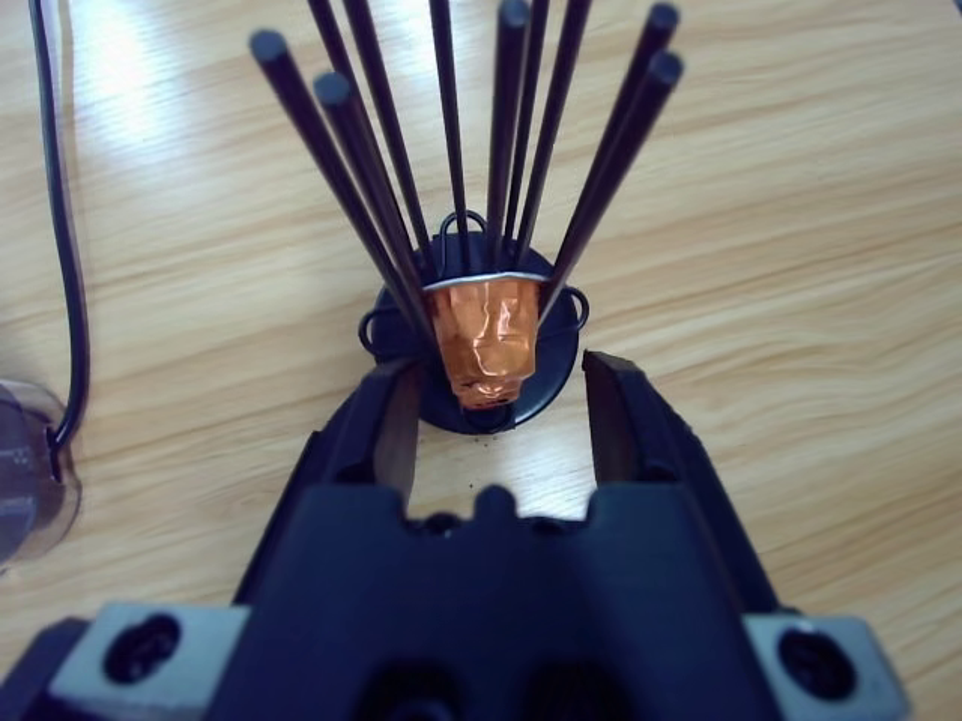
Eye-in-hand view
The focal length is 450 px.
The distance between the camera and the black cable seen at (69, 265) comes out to 23.5 centimeters.
